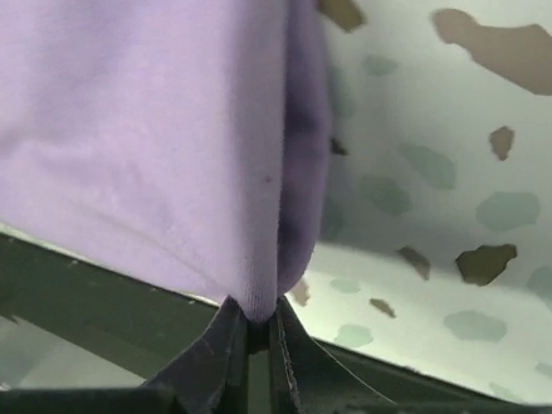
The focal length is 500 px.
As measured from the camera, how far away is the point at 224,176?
0.153 m

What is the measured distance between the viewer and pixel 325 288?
18.2 centimetres

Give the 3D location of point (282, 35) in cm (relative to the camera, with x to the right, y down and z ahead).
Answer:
(0.1, -4.0, 11.9)

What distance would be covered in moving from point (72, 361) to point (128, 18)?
0.370 meters

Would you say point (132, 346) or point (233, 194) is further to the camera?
point (132, 346)

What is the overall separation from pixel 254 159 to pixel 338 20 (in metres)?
0.045

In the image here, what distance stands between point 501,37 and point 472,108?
1.7 centimetres

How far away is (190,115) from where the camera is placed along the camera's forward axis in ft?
0.489

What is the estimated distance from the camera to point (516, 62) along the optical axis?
102 millimetres

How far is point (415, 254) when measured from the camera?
0.148 meters

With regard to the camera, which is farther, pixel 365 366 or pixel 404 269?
pixel 365 366

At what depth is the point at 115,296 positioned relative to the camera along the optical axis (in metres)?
0.284

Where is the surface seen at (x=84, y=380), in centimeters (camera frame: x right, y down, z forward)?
(-17.7, 16.0, 44.2)

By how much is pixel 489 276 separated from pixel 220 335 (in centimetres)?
8.1

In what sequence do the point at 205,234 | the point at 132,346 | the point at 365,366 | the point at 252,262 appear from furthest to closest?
the point at 132,346
the point at 365,366
the point at 205,234
the point at 252,262

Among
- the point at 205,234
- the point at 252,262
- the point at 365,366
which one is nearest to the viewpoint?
the point at 252,262

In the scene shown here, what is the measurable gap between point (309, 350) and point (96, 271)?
0.698ft

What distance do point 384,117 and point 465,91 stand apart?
0.069 ft

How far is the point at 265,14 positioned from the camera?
117mm

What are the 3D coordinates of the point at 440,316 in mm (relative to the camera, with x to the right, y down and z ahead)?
(53, 36, 159)

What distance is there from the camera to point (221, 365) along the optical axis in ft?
0.276

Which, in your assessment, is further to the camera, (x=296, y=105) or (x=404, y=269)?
(x=404, y=269)

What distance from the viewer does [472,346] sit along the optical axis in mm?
160
